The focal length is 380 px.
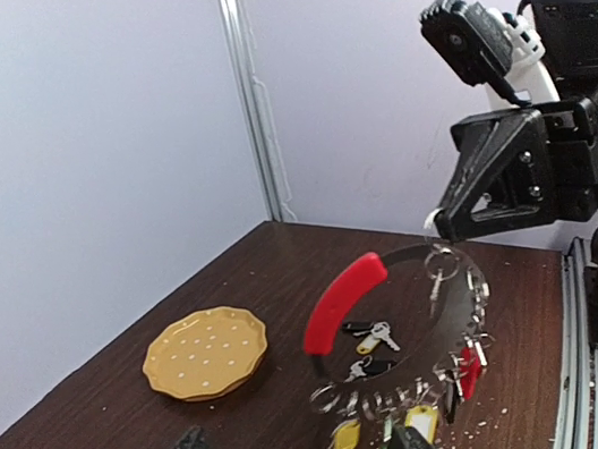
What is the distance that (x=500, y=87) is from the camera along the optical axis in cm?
19.6

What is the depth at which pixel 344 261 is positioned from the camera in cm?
72.8

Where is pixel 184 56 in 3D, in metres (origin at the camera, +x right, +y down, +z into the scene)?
(-0.243, -0.360, 0.735)

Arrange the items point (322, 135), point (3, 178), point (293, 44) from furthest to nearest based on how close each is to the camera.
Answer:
point (322, 135), point (293, 44), point (3, 178)

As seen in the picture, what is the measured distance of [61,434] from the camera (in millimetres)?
424

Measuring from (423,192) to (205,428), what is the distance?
61.8 cm

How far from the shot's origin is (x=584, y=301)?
0.469 metres

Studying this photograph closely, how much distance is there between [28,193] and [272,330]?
0.451 metres

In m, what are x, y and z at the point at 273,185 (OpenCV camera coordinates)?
(-0.066, -0.101, 0.984)

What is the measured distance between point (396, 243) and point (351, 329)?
267 mm

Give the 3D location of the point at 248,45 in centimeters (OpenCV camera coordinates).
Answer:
(-12.0, -42.8, 84.3)

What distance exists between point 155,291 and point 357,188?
1.635 feet

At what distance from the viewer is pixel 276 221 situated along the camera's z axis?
100.8 centimetres

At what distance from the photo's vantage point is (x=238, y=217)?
913mm

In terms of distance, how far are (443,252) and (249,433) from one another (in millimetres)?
347

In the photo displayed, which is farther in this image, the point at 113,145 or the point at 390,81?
the point at 390,81

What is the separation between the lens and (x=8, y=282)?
47.0 centimetres

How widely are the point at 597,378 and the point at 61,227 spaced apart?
817 millimetres

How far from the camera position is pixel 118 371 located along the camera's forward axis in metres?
0.543

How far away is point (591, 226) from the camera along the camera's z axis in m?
0.596

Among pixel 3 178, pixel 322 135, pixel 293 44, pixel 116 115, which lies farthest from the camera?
pixel 322 135

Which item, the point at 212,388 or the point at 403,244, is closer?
the point at 212,388
